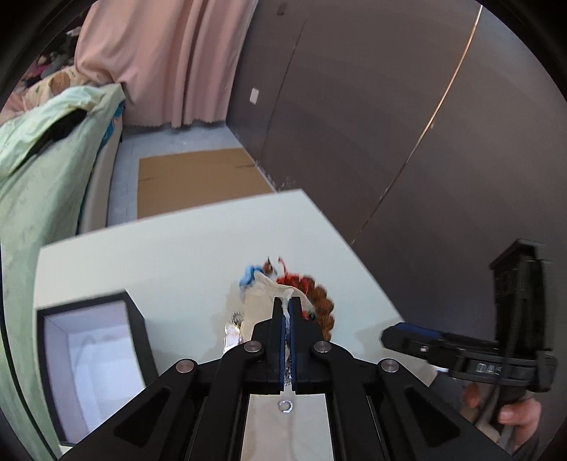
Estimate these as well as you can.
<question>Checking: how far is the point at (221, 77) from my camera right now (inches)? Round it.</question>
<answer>That's 44 in.</answer>
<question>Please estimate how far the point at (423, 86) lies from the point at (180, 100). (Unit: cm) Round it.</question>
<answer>About 139 cm, straight-line.</answer>
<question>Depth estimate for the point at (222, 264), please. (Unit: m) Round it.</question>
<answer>It's 0.24 m away.</answer>
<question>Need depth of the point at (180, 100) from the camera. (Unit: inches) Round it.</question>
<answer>Its depth is about 43 in.</answer>
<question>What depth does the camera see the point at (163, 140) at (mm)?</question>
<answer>That's 1176 mm.</answer>
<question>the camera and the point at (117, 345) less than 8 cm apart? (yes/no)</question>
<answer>No.</answer>
